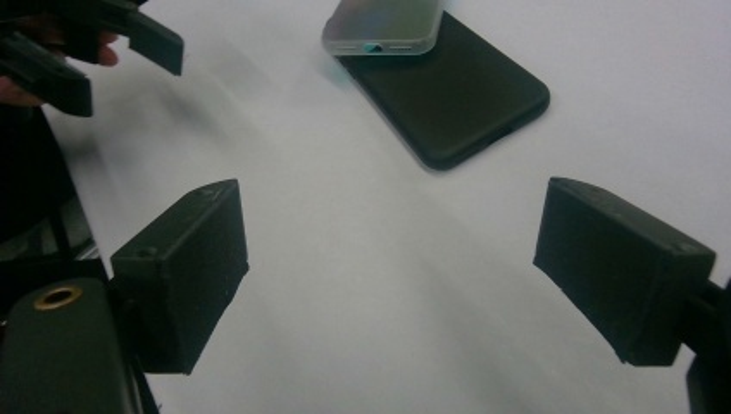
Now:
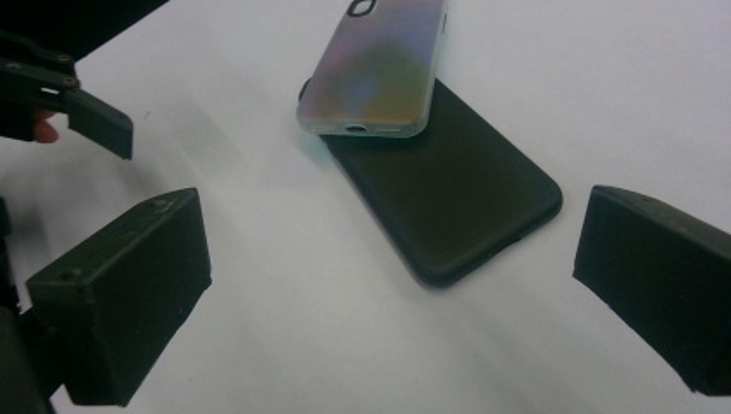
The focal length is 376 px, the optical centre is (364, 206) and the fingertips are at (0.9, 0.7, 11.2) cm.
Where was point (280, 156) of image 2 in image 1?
[305, 81]
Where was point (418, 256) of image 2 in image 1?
[422, 145]
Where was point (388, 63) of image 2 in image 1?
out of view
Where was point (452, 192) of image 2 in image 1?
[455, 96]
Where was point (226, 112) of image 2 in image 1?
[258, 51]
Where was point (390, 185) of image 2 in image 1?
[401, 93]
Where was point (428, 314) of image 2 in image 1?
[430, 192]
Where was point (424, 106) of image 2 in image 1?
[433, 27]
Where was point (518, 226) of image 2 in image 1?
[511, 118]
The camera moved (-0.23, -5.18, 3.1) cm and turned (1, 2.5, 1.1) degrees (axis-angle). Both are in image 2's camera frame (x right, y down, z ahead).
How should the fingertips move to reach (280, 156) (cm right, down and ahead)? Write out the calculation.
In image 1: (305, 81)
Lens distortion: small
Without the rotation = (305, 81) rotated by (-1, -2.5, -1.1) degrees = (286, 89)
Parallax in y = 89 - 156 = -67 px
Pixels from centre = 89 - 206 = -117 px
Depth = (focal length · move down - pixels from centre · move ahead) / parallax = (376 · (-5.18) - (-117) · 3.1) / (-67) = (-1947.68 - (-362.7)) / (-67) = -1584.98 / (-67) = 23.7 cm
Right of the camera = (x - centre x) · depth / focal length = (280 - 364) · 23.7 / 376 = -5.3 cm
Down from the camera = (y - centre y) · depth / focal length = (156 - 206) · 23.7 / 376 = -3.2 cm
Offset = (right, down, depth) - fingertips = (-5.3, -3.2, 23.7) - (0.9, 0.7, 11.2) = (-6.2, -3.9, 12.5) cm
Would closing now pinch that exact spot? no
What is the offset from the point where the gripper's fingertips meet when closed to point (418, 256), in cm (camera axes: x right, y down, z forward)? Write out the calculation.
In image 1: (422, 145)
Lens distortion: small
Without the rotation = (422, 145) rotated by (-1, -2.5, -1.1) degrees = (404, 151)
Parallax in y = 151 - 256 = -105 px
Pixels from centre = 151 - 206 = -55 px
Depth = (focal length · move down - pixels from centre · move ahead) / parallax = (376 · (-5.18) - (-55) · 3.1) / (-105) = (-1947.68 - (-170.5)) / (-105) = -1777.18 / (-105) = 16.9 cm
Right of the camera = (x - centre x) · depth / focal length = (418 - 364) · 16.9 / 376 = 2.4 cm
Down from the camera = (y - centre y) · depth / focal length = (256 - 206) · 16.9 / 376 = 2.2 cm
Offset = (right, down, depth) - fingertips = (2.4, 2.2, 16.9) - (0.9, 0.7, 11.2) = (1.5, 1.5, 5.7) cm
Would closing now pinch that exact spot? no
